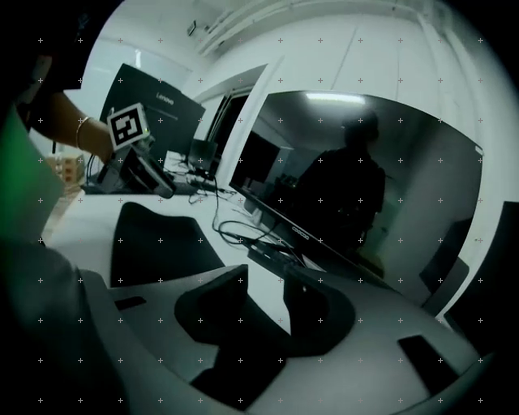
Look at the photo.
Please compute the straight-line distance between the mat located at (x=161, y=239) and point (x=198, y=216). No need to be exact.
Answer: Straight line: 15 centimetres.
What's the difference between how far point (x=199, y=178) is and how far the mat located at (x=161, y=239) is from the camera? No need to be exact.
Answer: Roughly 44 centimetres farther from the camera.
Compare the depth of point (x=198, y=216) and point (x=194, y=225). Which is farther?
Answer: Point (x=198, y=216) is deeper.
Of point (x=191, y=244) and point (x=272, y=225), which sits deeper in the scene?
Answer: Point (x=272, y=225) is further away.
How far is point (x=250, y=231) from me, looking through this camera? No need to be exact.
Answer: Close to 40 centimetres.
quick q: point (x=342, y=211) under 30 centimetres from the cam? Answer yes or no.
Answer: Yes
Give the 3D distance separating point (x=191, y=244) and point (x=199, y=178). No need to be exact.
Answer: Roughly 52 centimetres.
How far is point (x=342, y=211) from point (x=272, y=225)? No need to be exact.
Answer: roughly 26 centimetres
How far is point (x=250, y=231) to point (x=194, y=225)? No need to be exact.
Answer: Approximately 18 centimetres.
